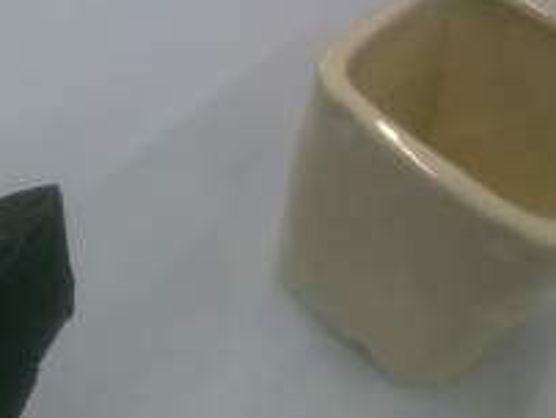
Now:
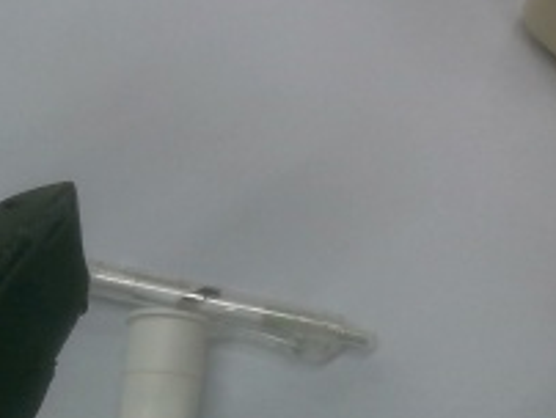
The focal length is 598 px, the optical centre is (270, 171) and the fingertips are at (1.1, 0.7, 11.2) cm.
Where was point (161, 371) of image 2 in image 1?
out of view
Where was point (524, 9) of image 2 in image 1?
[277, 256]
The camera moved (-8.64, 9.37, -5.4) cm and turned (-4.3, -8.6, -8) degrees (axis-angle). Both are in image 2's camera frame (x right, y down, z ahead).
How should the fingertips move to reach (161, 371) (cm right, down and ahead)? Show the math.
Same point in image 1: out of view, so can't triangulate
Estimated depth ~ 19.1 cm
Right of the camera = (x - centre x) * depth / focal length = (161 - 270) * 19.1 / 598 = -3.5 cm
Down from the camera = (y - centre y) * depth / focal length = (371 - 171) * 19.1 / 598 = 6.4 cm
Offset = (right, down, depth) - fingertips = (-3.5, 6.4, 19.1) - (1.1, 0.7, 11.2) = (-4.6, 5.7, 7.9) cm
Would the fingertips close on that exact spot? no
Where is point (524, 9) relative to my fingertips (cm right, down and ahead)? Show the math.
Same point in image 1: (277, 256)
Lens distortion: small
Without the rotation = (277, 256) rotated by (4.3, 8.6, 8) degrees = (358, 218)
Disparity in y = 218 - 9 = 209 px
Pixels from centre = 218 - 171 = 47 px
Depth = (focal length * move down - pixels from centre * move ahead) / disparity = (598 * 9.37 - 47 * (-5.4)) / 209 = (5603.26 - (-253.8)) / 209 = 5857.06 / 209 = 28.0 cm
Right of the camera ~ 12.0 cm
Down from the camera ~ -7.7 cm
Offset = (right, down, depth) - fingertips = (12.0, -7.7, 28.0) - (1.1, 0.7, 11.2) = (10.9, -8.4, 16.8) cm
Would the fingertips close on that exact spot? no
